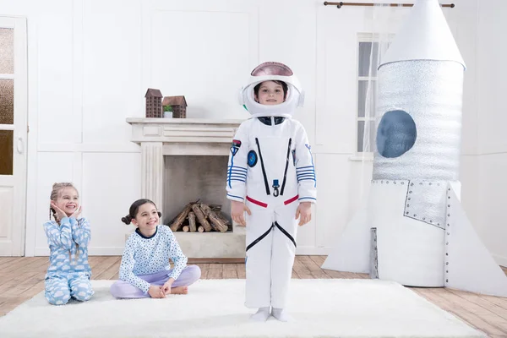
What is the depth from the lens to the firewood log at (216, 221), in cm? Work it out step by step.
Edge pixels: (208, 212), (226, 231)
True size across the line of sight ≈ 22.4 cm
Apparent size = √((226 - 208)² + (231 - 212)²) = 26 px
Focal length ≈ 520 px
Depth = focal length · true size / apparent size = 520 · 22.4 / 26 = 448.0 cm
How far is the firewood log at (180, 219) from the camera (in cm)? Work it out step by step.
Edge pixels: (191, 202), (172, 230)
True size across the line of sight ≈ 29.4 cm
Apparent size = √((191 - 172)² + (230 - 202)²) = 34 px
Depth = focal length · true size / apparent size = 520 · 29.4 / 34 = 449.6 cm
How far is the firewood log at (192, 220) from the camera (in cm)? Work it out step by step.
Edge pixels: (191, 211), (193, 232)
True size across the line of sight ≈ 17.8 cm
Apparent size = √((193 - 191)² + (232 - 211)²) = 21 px
Depth = focal length · true size / apparent size = 520 · 17.8 / 21 = 440.8 cm
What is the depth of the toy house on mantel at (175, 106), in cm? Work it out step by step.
Edge pixels: (162, 105), (187, 105)
True size across the line of sight ≈ 21.3 cm
Apparent size = 187 - 162 = 25 px
Depth = focal length · true size / apparent size = 520 · 21.3 / 25 = 443.0 cm
